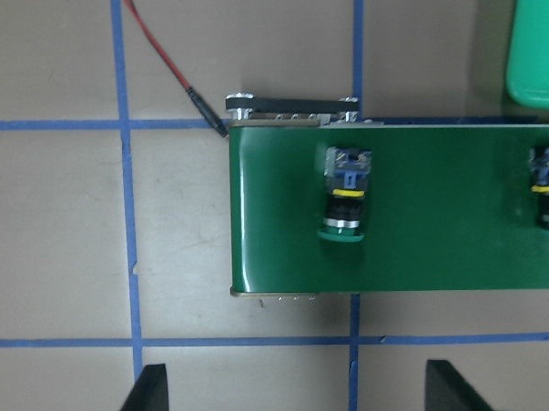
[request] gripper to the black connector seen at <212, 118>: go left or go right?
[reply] left
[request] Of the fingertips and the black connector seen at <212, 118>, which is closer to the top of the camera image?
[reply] the black connector seen at <212, 118>
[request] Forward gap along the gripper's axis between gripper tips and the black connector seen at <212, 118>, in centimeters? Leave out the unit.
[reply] 27.8
